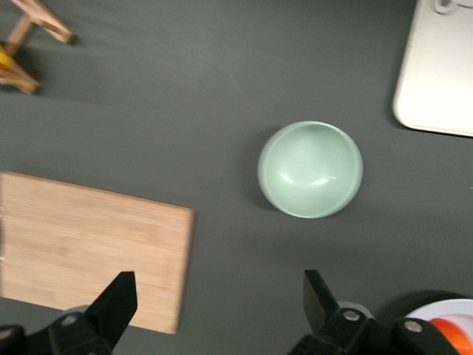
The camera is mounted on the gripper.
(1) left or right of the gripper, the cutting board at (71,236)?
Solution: Left.
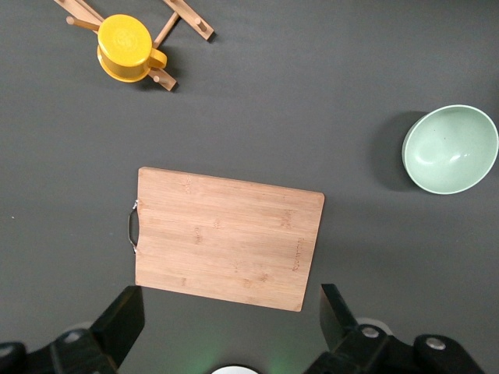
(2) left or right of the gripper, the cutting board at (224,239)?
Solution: Left.
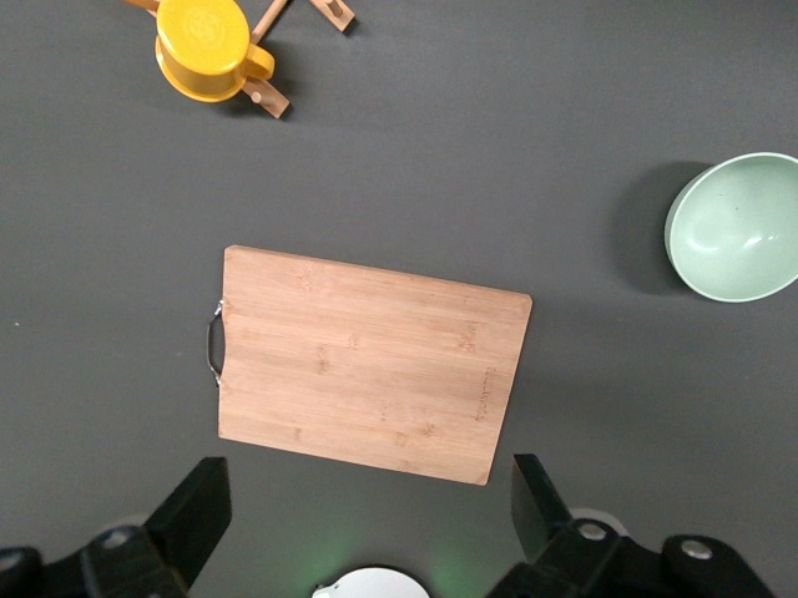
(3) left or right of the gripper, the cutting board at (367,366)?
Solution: Left.
